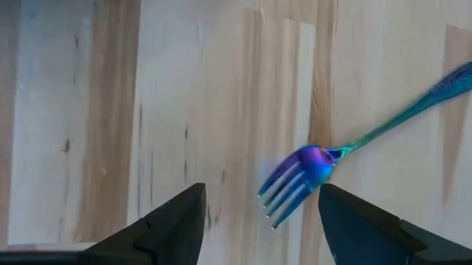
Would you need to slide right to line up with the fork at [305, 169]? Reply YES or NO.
YES

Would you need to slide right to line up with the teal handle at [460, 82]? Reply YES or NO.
YES

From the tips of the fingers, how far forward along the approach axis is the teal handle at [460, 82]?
Close to 8.7 centimeters.

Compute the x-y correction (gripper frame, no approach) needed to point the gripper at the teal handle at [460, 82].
The gripper should go 13.1 centimeters to the right and 3.6 centimeters up.

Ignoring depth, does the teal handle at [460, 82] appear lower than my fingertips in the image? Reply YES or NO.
NO.

